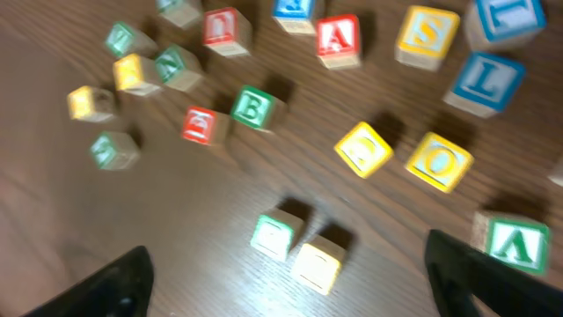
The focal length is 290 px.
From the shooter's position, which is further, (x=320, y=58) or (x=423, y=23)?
(x=320, y=58)

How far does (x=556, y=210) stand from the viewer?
18.7 cm

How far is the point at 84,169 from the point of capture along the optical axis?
0.353 meters

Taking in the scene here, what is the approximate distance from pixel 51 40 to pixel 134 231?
0.283 m

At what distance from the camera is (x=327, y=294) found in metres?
0.242

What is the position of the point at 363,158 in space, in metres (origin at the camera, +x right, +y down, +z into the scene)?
(0.061, 0.001, 0.204)

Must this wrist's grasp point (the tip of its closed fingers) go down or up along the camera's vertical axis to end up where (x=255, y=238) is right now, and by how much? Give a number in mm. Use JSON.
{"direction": "down", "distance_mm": 32}

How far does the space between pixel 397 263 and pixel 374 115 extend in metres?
0.118

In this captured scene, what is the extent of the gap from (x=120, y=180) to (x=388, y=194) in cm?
29.0

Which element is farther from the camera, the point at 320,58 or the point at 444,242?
the point at 320,58

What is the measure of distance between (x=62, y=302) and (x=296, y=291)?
219 mm

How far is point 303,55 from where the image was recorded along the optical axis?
0.251 meters

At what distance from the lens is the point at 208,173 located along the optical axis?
286 millimetres

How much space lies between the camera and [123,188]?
32.8 centimetres

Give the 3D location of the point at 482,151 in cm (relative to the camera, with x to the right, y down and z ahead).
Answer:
(14.6, -0.4, 20.2)

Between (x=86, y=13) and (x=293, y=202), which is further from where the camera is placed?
(x=86, y=13)

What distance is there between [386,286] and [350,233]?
49mm

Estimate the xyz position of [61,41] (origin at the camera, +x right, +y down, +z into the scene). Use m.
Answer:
(-0.286, -0.151, 0.371)

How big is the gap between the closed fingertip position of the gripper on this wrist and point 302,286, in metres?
0.176

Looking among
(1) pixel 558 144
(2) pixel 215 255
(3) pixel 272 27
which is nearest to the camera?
(1) pixel 558 144

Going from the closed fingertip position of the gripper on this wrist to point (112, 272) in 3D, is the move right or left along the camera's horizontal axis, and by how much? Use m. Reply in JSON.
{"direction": "left", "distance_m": 0.044}

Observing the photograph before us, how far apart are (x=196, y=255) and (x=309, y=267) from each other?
131mm

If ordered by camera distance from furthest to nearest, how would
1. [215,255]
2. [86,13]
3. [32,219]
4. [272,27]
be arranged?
[32,219], [86,13], [215,255], [272,27]

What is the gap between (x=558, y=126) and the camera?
18.7cm

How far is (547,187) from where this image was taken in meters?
0.189

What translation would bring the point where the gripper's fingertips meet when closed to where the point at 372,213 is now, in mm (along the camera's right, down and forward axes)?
(76, 11, 135)

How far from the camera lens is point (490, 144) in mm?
201
